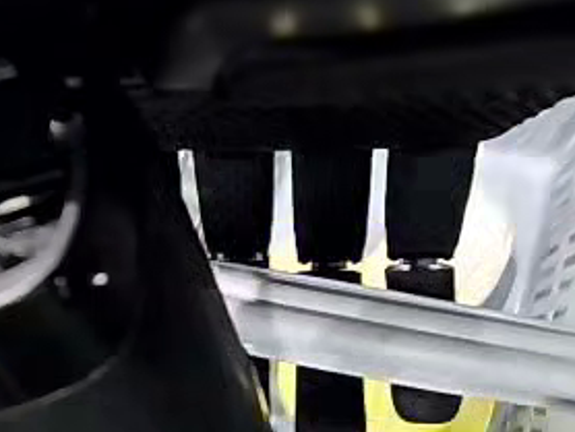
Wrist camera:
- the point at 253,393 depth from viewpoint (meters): 0.08
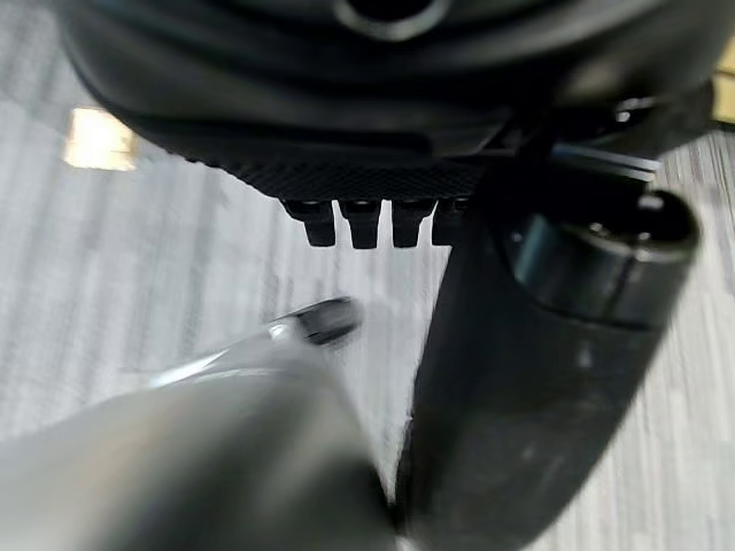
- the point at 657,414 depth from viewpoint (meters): 0.69
